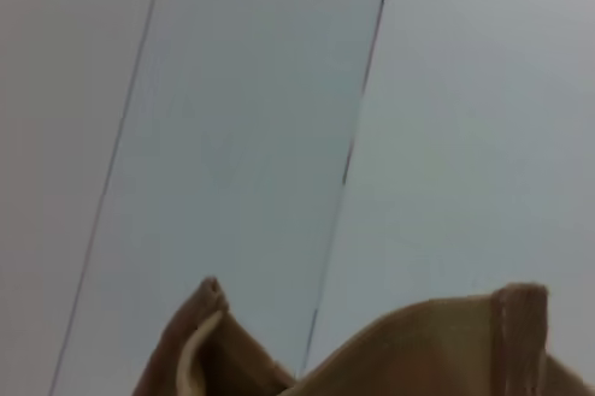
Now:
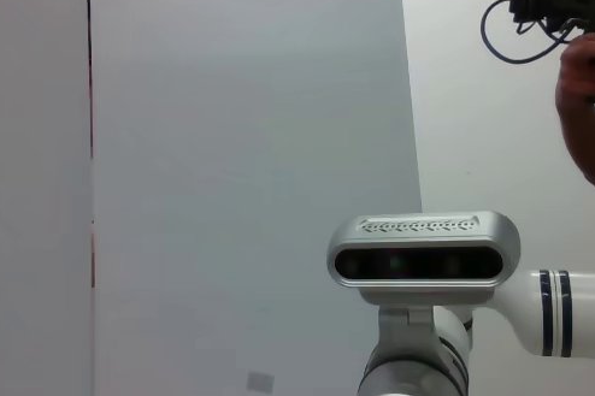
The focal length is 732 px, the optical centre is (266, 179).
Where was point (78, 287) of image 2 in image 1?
[332, 174]
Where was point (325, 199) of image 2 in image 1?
[594, 141]
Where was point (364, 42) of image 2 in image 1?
out of view
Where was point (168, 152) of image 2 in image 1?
[440, 70]
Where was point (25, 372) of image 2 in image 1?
[275, 226]
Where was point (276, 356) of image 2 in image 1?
[503, 283]
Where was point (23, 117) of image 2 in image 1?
[319, 8]
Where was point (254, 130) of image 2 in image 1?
[534, 61]
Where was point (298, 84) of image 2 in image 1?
[592, 22]
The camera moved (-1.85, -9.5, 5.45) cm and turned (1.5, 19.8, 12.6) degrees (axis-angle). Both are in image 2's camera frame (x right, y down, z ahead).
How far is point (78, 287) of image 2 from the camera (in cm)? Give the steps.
In image 1: (332, 174)
Lens distortion: small
With the camera's turn undone = (332, 174) rotated by (-1.5, -19.8, -12.6) degrees = (76, 207)
Shift in y = 207 − 287 = -80 px
Pixels from centre = 207 − 179 = 28 px
Depth = (focal length × move down − pixels from centre × move ahead) / shift = (732 × (-9.5) − 28 × 5.45) / (-80) = (-6954 − 152.6) / (-80) = -7106.6 / (-80) = 88.8 cm
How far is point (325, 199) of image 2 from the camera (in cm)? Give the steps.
In image 1: (594, 141)
Lens distortion: small
With the camera's turn undone = (594, 141) rotated by (-1.5, -19.8, -12.6) degrees = (311, 124)
Shift in y = 124 − 199 = -75 px
Pixels from centre = 124 − 179 = -55 px
Depth = (focal length × move down − pixels from centre × move ahead) / shift = (732 × (-9.5) − (-55) × 5.45) / (-75) = (-6954 − (-299.75)) / (-75) = -6654.25 / (-75) = 88.7 cm
